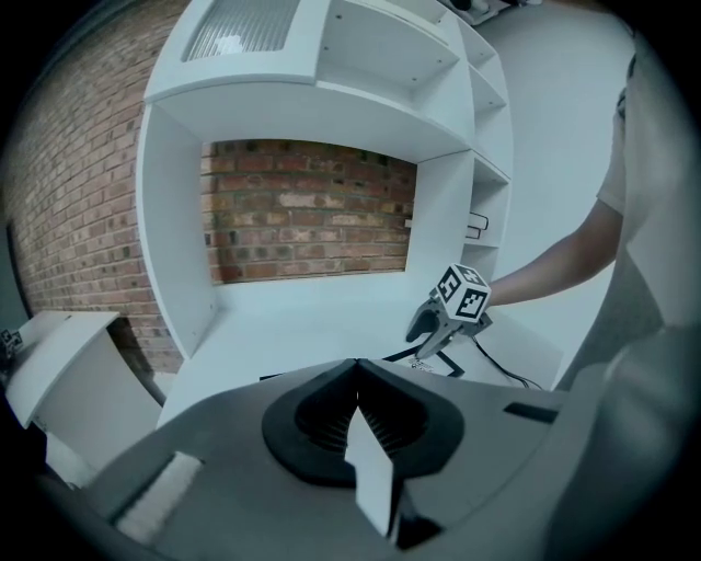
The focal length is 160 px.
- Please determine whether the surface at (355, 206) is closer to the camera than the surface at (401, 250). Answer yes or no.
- yes
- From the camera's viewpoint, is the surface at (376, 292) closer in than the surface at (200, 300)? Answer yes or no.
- no
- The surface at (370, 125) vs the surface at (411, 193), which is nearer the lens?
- Looking at the surface at (370, 125) and the surface at (411, 193), what sits nearer the lens is the surface at (370, 125).
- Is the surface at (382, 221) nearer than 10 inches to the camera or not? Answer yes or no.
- no
